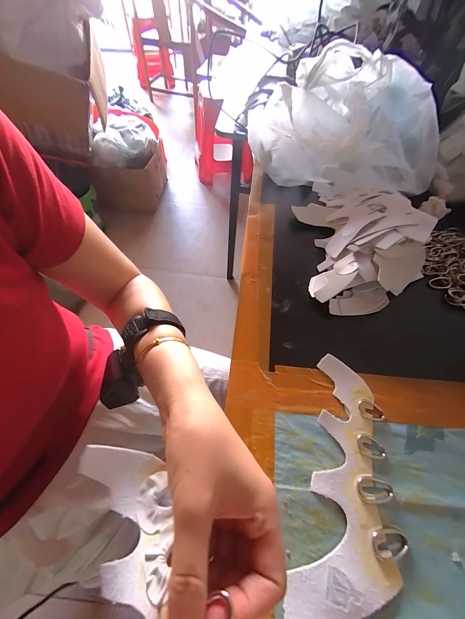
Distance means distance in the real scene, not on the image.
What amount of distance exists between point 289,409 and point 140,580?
0.555 ft

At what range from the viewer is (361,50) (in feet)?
1.16

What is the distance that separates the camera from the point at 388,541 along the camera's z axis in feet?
0.67

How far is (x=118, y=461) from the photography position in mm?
177

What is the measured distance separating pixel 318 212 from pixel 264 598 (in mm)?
452

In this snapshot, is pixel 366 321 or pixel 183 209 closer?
pixel 366 321

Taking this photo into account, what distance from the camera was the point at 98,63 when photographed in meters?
1.06

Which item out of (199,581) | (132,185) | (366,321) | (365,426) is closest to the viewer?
(199,581)

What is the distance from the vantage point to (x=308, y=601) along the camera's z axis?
0.18m

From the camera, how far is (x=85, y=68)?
1.00 metres

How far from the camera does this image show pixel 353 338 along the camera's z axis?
329 millimetres

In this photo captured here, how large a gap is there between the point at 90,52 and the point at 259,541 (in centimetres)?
162.9

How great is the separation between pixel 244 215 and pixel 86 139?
891 millimetres

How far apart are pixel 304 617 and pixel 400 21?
0.91 m

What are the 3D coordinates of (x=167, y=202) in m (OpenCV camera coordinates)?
(-0.420, -0.687, 1.554)

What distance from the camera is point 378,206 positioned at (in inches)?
14.33

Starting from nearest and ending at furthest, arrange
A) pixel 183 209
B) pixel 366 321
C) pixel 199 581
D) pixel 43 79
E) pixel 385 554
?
pixel 199 581 < pixel 385 554 < pixel 366 321 < pixel 43 79 < pixel 183 209

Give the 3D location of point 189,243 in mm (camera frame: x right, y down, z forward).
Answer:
(-248, -384, 1405)

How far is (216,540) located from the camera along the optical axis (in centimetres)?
16.3

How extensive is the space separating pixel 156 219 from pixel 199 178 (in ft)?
1.84

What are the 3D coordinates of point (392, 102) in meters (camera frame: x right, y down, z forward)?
(0.265, -0.343, 0.401)

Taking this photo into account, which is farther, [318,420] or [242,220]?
[242,220]

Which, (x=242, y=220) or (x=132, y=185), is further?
(x=242, y=220)
